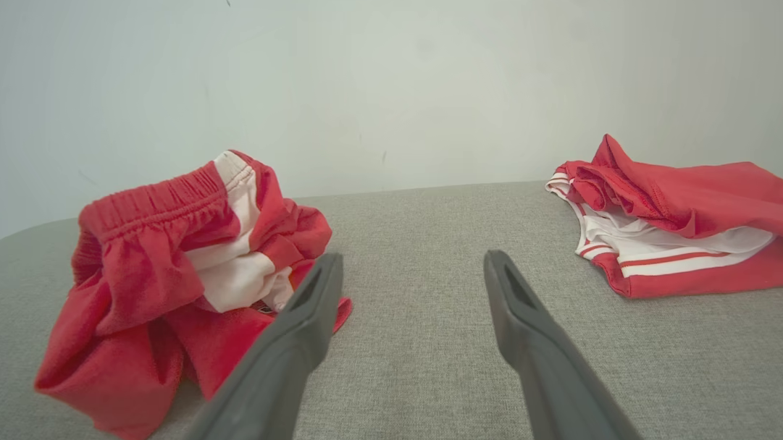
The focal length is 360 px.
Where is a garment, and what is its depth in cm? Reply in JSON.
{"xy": [198, 249], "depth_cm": 18.7}
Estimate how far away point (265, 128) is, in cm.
59.5
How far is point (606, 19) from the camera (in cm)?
49.0
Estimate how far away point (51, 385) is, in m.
0.15
